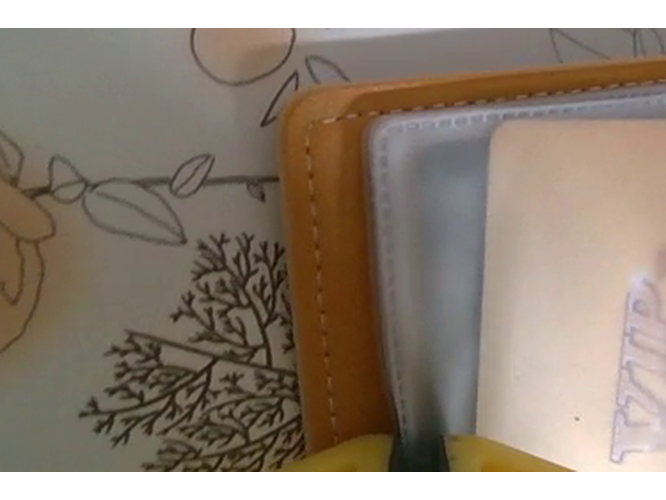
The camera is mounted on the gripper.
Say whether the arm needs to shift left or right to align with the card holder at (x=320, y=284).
left
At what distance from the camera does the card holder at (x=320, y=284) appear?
about 8.5cm
